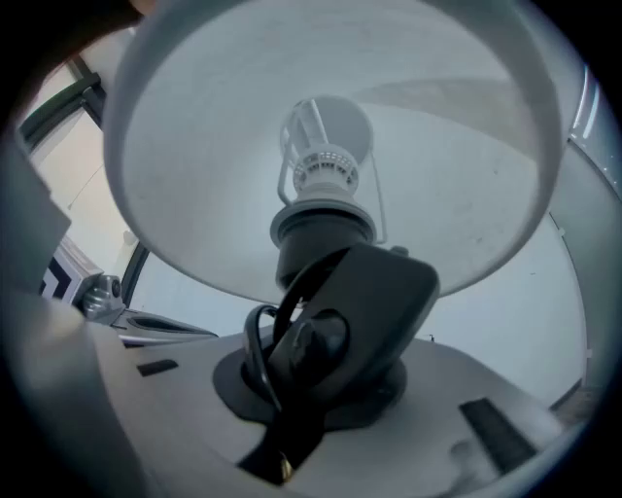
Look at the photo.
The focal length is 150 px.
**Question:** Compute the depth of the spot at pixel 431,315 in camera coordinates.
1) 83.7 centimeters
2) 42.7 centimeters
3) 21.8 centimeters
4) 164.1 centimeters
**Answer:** 1

